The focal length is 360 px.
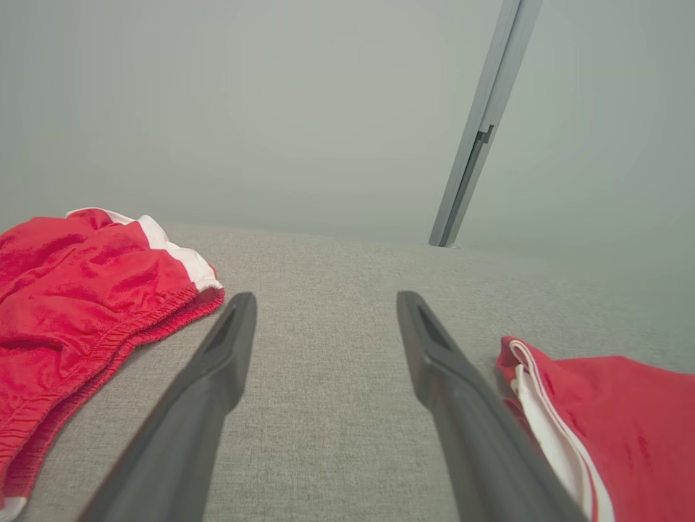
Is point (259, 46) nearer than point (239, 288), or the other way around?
point (239, 288)

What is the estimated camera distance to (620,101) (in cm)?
70.4

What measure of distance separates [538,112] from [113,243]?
74.7 cm

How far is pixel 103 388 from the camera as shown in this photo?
8.06 inches

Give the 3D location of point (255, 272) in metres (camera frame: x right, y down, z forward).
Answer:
(-0.090, 0.012, 0.342)

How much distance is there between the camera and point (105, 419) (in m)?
0.188

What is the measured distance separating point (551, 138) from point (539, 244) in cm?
24.7

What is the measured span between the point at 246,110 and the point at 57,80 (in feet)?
1.030

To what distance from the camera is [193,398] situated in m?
0.066

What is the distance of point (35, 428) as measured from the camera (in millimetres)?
157

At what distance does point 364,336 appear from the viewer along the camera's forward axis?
0.925 ft

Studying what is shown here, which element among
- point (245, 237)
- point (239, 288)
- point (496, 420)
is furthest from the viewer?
point (245, 237)

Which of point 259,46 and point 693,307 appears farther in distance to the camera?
point 259,46

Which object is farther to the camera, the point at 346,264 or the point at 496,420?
the point at 346,264

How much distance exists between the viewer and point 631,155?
76.2cm

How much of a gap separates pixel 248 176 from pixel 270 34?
0.788ft

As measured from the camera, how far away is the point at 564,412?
228 millimetres

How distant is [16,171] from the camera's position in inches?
24.71

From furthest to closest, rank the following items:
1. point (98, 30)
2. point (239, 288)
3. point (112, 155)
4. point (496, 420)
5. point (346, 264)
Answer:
1. point (112, 155)
2. point (98, 30)
3. point (346, 264)
4. point (239, 288)
5. point (496, 420)

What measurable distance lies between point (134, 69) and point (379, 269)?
21.29 inches

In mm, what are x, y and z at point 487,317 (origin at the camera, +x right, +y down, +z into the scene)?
(130, 52, 333)

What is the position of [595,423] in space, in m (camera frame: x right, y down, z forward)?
(0.160, 0.105, 0.225)

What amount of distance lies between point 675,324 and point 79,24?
91.3cm
